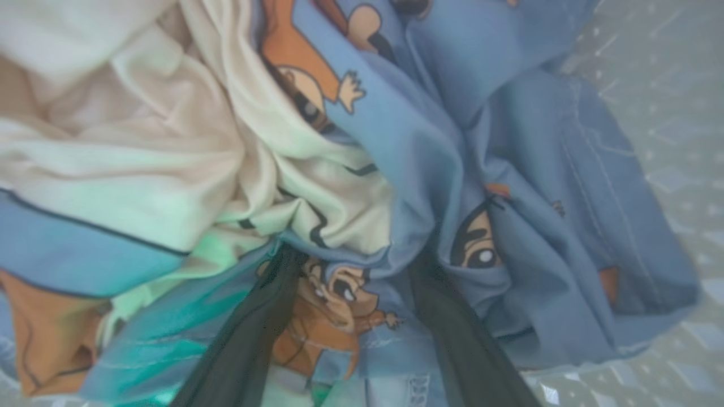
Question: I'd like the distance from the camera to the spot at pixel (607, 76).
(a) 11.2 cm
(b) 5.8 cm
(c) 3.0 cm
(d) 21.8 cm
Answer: a

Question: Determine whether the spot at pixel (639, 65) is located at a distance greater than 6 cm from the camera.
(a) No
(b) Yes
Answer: b

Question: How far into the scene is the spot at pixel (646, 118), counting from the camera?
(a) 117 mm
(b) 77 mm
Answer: a

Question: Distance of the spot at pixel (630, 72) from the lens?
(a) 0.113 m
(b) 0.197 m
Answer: a

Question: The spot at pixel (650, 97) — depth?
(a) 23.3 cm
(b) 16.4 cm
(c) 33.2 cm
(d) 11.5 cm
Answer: d

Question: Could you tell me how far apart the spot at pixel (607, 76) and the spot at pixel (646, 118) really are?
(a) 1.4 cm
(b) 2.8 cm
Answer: b

